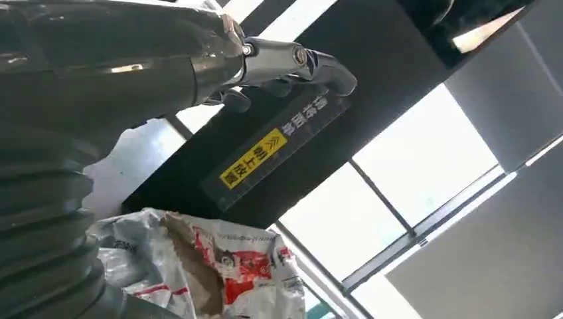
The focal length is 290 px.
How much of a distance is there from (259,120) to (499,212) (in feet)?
8.018

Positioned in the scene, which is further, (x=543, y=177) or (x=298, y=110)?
(x=543, y=177)

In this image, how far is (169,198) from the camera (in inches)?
13.29

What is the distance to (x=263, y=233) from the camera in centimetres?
34.2

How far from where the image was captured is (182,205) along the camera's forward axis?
1.111ft

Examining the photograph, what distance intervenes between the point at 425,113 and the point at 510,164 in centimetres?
74.0

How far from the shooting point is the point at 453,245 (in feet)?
6.911

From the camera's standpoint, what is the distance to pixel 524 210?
2.089 metres

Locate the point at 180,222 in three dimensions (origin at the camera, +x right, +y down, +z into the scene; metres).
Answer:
(-0.100, 0.061, 0.285)

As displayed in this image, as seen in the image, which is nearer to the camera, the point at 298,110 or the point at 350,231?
the point at 298,110

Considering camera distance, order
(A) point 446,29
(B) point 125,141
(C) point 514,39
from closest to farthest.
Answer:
(A) point 446,29 < (B) point 125,141 < (C) point 514,39

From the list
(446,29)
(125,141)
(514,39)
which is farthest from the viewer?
(514,39)

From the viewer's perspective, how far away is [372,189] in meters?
2.195

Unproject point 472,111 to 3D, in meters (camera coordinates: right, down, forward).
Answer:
(1.361, -0.348, 2.028)

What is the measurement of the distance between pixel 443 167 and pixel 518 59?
0.869 m

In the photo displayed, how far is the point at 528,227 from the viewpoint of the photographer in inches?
82.56

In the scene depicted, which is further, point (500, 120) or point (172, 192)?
point (500, 120)

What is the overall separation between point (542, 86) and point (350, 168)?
1432 mm

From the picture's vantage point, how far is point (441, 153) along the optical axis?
7.034ft

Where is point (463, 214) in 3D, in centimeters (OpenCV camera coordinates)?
(135.1, 39.4, 211.1)

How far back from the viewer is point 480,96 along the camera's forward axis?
200.3 cm

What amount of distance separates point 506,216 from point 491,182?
0.853 feet

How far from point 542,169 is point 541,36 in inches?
36.11
